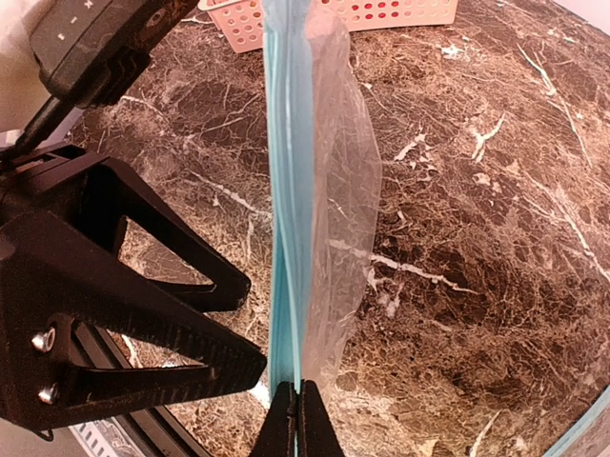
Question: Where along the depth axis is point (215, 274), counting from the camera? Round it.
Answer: 13 cm

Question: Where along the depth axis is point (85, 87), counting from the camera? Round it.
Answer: 6 cm

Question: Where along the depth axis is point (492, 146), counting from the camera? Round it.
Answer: 26 cm

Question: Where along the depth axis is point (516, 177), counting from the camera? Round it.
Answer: 24 cm

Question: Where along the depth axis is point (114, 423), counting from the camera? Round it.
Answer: 24 cm

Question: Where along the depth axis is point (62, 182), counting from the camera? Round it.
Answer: 8 cm

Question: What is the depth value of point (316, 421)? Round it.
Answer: 7 cm

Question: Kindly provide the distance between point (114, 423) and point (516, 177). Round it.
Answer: 44 cm

